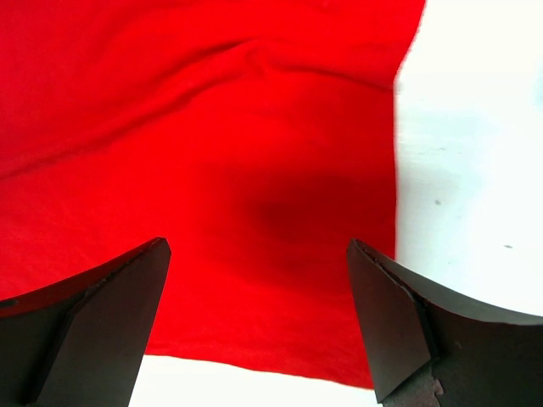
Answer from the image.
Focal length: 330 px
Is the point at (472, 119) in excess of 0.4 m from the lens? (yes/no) No.
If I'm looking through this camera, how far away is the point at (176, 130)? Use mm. 219 mm.
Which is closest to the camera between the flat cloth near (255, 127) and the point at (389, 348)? The point at (389, 348).
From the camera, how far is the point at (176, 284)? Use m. 0.272 m.
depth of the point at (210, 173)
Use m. 0.227 m.
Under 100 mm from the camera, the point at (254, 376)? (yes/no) No.
